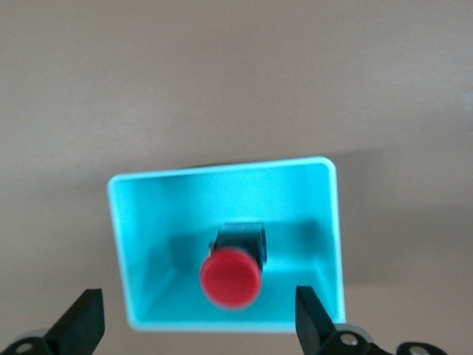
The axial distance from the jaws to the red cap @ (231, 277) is 0.029 meters.
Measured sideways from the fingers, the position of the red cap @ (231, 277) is 0.016 meters right.
